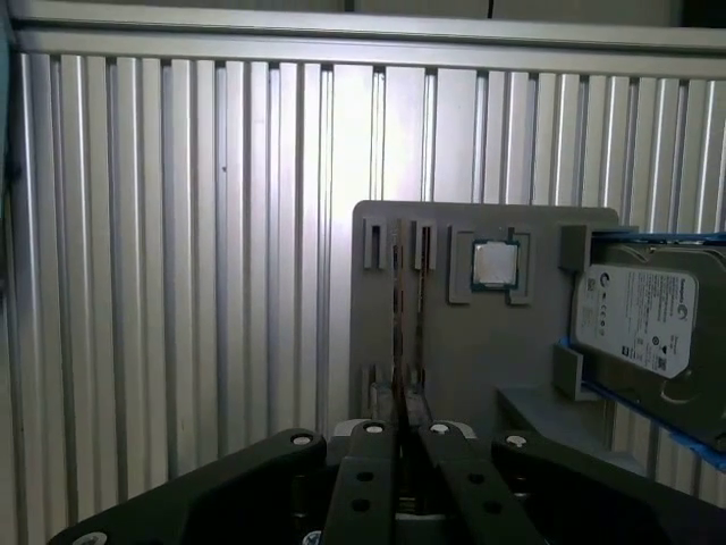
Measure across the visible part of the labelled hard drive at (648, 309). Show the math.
Physical size ≈ 9.9 cm
Edge pixels: (648, 243), (648, 413)
Size in the image = 413 - 243 = 170 px
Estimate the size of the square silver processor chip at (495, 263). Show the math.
Physical size ≈ 3.5 cm
Edge pixels: (495, 241), (495, 288)
Size in the image = 288 - 241 = 47 px
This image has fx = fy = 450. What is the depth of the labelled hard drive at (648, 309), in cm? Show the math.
Depth = focal length · physical size / size in the image = 450 · 9.9 / 170 = 26.2 cm
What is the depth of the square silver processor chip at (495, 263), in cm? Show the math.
Depth = focal length · physical size / size in the image = 450 · 3.5 / 47 = 33.5 cm
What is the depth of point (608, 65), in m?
0.339
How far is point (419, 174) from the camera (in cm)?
34.1
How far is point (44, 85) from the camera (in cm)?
32.6
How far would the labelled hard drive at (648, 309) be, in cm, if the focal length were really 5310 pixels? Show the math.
Depth = focal length · physical size / size in the image = 5310 · 9.9 / 170 = 309.2 cm
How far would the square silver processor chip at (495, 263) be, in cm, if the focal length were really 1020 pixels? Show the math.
Depth = focal length · physical size / size in the image = 1020 · 3.5 / 47 = 76.0 cm
